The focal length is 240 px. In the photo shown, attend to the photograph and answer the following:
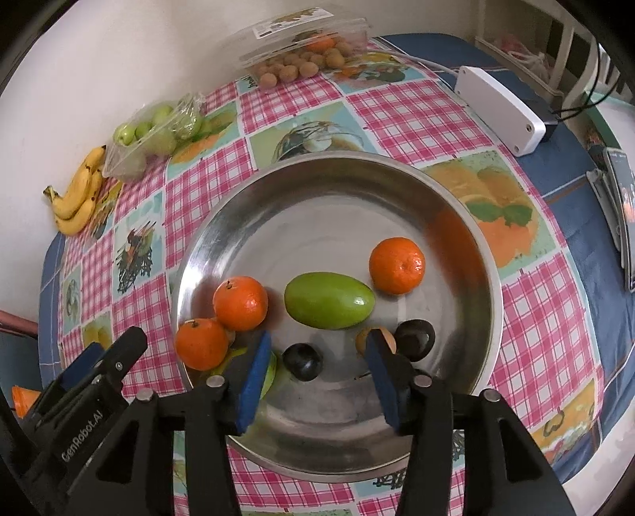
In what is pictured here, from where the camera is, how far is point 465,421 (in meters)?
0.061

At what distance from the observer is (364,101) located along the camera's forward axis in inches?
8.70

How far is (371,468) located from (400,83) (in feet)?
1.222

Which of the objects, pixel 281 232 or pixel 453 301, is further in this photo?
pixel 281 232

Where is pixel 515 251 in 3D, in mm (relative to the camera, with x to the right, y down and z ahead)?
(163, -18, 149)

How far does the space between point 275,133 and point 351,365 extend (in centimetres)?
24.0

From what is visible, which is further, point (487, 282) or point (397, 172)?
point (397, 172)

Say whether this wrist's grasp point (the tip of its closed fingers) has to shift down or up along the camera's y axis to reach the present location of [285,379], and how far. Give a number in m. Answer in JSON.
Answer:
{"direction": "down", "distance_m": 0.043}

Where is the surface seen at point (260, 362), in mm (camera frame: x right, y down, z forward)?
(-23, 37, 94)

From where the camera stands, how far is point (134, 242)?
253mm

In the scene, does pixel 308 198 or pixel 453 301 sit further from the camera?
pixel 308 198

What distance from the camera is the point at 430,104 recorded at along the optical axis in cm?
20.3

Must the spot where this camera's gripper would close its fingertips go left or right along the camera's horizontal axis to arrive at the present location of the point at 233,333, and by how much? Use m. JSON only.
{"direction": "left", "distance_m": 0.065}

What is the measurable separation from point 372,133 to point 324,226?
11.3 cm

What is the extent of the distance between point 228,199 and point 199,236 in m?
0.038

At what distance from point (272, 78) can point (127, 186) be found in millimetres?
289

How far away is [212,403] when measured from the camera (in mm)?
63

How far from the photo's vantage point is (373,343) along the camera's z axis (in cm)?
10.2

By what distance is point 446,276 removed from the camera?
155mm

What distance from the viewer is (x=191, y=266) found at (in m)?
0.180

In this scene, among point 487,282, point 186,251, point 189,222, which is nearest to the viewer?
point 487,282

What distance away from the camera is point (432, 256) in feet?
0.533

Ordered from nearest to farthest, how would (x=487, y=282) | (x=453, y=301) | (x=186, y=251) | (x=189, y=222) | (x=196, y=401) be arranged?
(x=196, y=401), (x=487, y=282), (x=453, y=301), (x=186, y=251), (x=189, y=222)

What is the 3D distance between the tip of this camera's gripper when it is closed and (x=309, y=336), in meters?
0.046

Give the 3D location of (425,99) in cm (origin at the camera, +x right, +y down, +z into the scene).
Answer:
(12.5, -19.9, 20.6)

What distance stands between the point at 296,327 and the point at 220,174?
0.605 feet

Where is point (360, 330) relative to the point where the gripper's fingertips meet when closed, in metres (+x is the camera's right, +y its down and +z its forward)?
(0.030, 0.004, 0.037)
